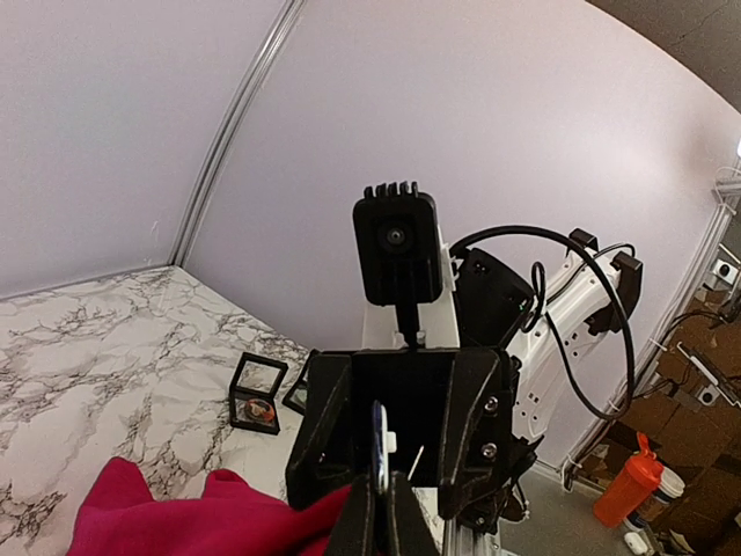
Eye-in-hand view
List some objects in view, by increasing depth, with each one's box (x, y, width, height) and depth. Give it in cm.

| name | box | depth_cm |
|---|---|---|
| orange bottle | [593, 433, 70, 95] | 58.3 |
| cardboard box | [656, 342, 47, 51] | 66.0 |
| cardboard box | [579, 438, 52, 50] | 149.6 |
| cardboard box | [656, 407, 76, 62] | 172.2 |
| cardboard box | [621, 393, 57, 45] | 177.3 |

